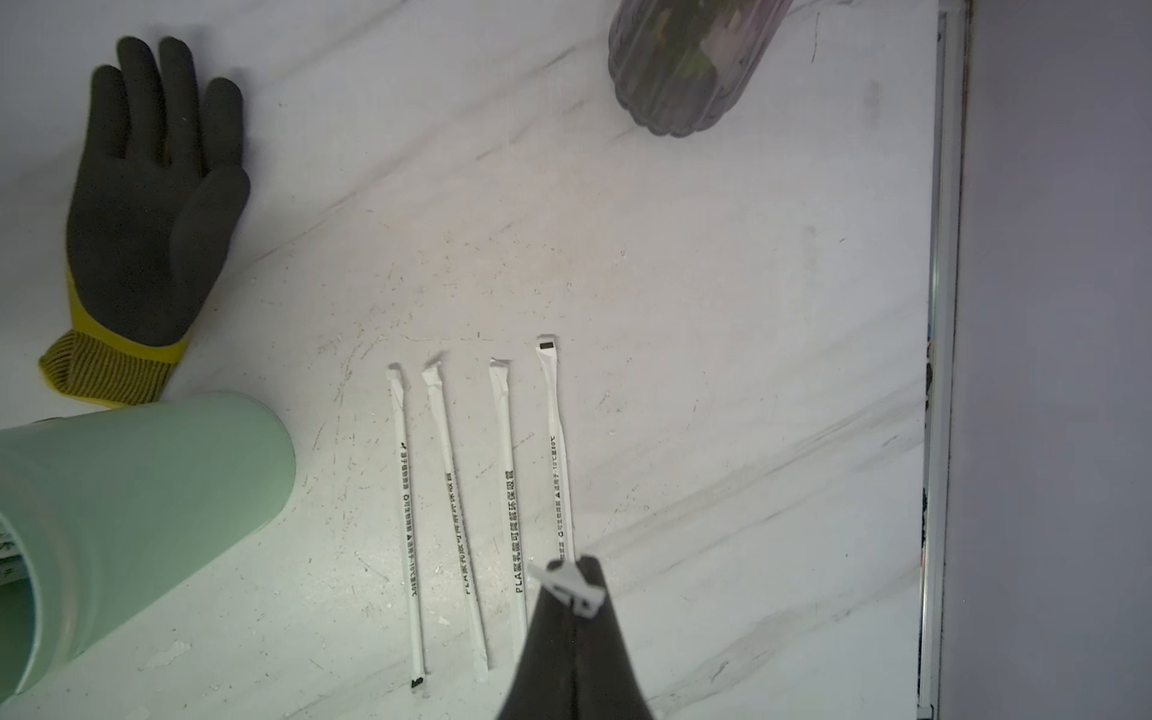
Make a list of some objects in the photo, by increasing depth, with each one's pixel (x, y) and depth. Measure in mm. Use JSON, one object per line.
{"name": "clear ribbed plastic cup", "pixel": [677, 66], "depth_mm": 250}
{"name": "black and yellow glove", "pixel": [161, 193], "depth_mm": 272}

